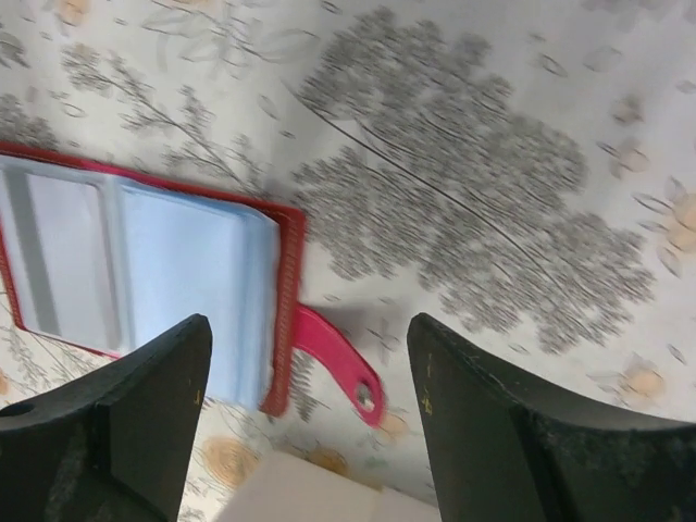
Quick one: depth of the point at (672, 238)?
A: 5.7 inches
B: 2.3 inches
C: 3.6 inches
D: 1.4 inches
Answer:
A
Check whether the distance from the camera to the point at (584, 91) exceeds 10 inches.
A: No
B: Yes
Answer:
A
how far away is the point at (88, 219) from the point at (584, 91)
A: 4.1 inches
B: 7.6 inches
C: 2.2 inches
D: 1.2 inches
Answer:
B
